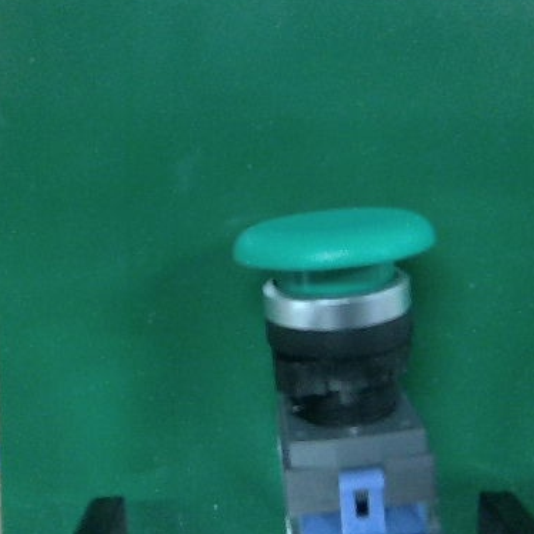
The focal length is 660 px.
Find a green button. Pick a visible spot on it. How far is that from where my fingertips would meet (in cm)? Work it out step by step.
Where the fingertips would meet: pixel (298, 517), depth ≈ 16.0 cm
Green button: pixel (324, 253), depth ≈ 12.4 cm
Forward = object depth - fingertip depth = 12.4 - 16.0 = -3.6 cm
Right of the fingertips ≈ 0.2 cm
Down from the fingertips ≈ -6.2 cm
Total distance = √(forward² + right² + down²) = √((-3.6)² + 0.2² + (-6.2)²) = 7.2 cm
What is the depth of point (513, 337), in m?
0.151
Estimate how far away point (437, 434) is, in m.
0.154
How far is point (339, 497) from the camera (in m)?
0.128
